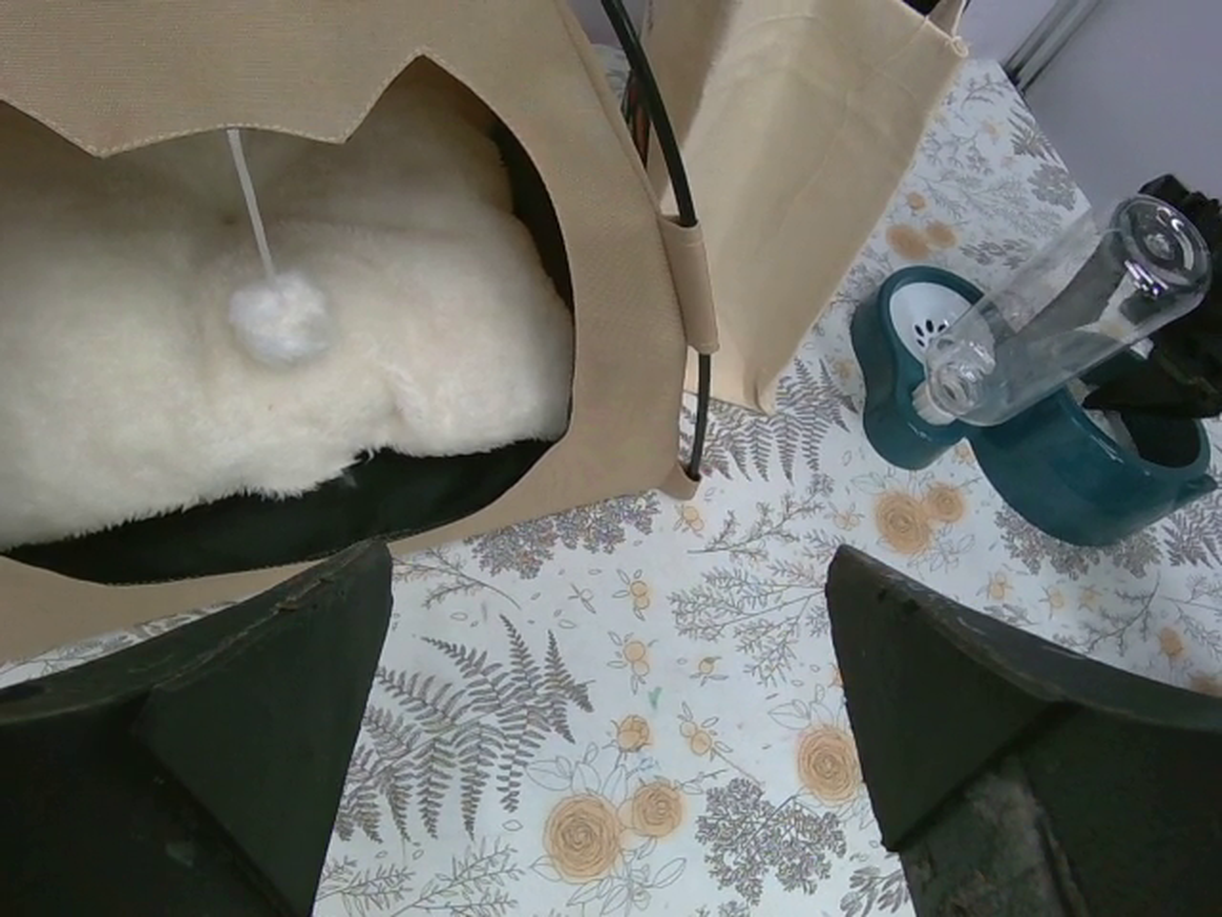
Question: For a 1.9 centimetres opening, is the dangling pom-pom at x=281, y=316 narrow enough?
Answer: no

